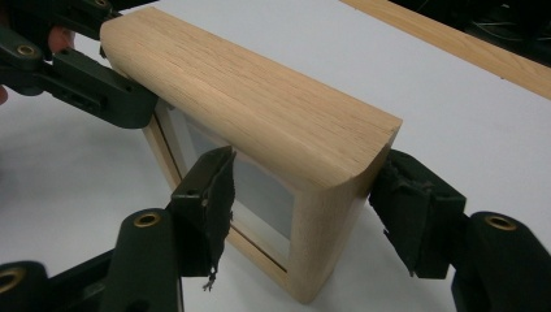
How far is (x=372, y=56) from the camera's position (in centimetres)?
30.9

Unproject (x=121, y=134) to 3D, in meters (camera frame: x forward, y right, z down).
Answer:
(0.242, -0.132, -0.018)

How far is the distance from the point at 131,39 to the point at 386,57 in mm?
270

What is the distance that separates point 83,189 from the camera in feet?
0.680

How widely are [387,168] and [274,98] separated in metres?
0.039

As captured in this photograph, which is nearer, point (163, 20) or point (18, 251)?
point (163, 20)

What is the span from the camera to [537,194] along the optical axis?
196 mm

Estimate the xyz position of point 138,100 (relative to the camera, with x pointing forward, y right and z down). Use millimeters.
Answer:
(120, -58, -23)

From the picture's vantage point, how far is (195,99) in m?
0.094

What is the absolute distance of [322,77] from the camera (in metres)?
0.288

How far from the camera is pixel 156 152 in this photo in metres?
0.160

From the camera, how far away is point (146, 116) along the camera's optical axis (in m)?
0.130

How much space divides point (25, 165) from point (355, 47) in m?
0.334

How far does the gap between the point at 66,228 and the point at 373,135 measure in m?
0.209

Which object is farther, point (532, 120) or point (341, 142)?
point (532, 120)

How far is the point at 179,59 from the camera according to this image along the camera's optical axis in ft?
0.350

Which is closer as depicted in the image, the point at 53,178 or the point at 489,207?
the point at 489,207
